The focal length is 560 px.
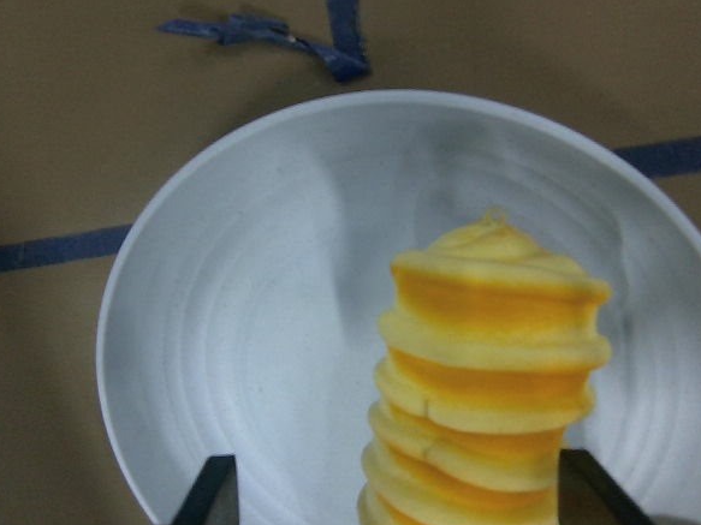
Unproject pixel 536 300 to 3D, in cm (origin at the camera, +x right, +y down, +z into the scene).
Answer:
(4.6, 0.9, 13.6)

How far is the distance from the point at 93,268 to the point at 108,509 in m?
0.116

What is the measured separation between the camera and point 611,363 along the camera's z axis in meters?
0.179

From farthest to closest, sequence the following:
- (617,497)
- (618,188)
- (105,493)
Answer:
1. (105,493)
2. (618,188)
3. (617,497)

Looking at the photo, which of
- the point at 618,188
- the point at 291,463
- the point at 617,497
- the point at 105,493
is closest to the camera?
the point at 617,497

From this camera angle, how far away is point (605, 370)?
0.180 meters

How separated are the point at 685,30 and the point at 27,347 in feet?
0.835

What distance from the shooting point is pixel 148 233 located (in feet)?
0.560

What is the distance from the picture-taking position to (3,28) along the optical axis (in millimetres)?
185

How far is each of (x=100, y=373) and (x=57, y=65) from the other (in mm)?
103

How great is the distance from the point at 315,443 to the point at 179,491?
0.177 ft

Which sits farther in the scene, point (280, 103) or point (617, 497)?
point (280, 103)

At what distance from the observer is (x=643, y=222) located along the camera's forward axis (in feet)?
0.536

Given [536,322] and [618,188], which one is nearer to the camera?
[536,322]

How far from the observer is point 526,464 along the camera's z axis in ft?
0.465

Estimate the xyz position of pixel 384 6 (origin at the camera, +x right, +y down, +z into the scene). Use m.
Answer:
(0.010, -0.073, 0.159)

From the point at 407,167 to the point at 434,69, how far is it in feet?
0.097

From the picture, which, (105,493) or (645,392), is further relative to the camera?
(105,493)

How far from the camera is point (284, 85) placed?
6.79 inches

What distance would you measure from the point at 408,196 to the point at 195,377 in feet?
0.345

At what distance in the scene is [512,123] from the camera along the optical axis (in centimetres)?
15.9

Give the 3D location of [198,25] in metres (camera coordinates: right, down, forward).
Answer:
(-0.046, -0.073, 0.171)

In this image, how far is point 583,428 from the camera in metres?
0.188
